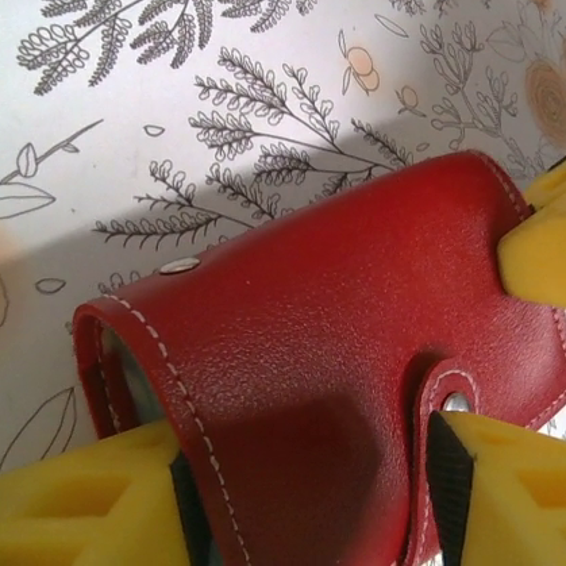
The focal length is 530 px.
Question: in gripper frame, up/down to the red card holder @ (299,357), in cm? Tell me briefly.
Answer: The red card holder @ (299,357) is 1.6 centimetres up.

Question: Estimate the camera's range to the red card holder @ (299,357). Report lengths in cm. Tell me briefly.
Answer: 8.9 centimetres, roughly.

Question: How far sideways must you move the gripper to be aligned with the red card holder @ (299,357), in cm? Tell me briefly.
Answer: 0.4 centimetres to the left, more or less.

